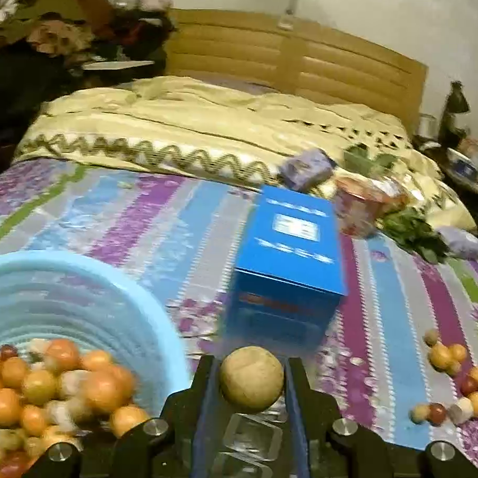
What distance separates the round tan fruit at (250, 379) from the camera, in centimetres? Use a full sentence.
The round tan fruit at (250, 379) sits 11.2 cm from the camera.
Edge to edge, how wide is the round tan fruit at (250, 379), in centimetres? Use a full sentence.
A gripper closing on the round tan fruit at (250, 379) needs an opening of about 2.5 cm.
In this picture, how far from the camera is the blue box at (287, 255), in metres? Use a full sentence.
The blue box at (287, 255) sits 0.245 m from the camera.
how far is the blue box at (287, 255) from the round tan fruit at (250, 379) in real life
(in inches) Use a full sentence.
The distance of the round tan fruit at (250, 379) from the blue box at (287, 255) is about 5.8 in.
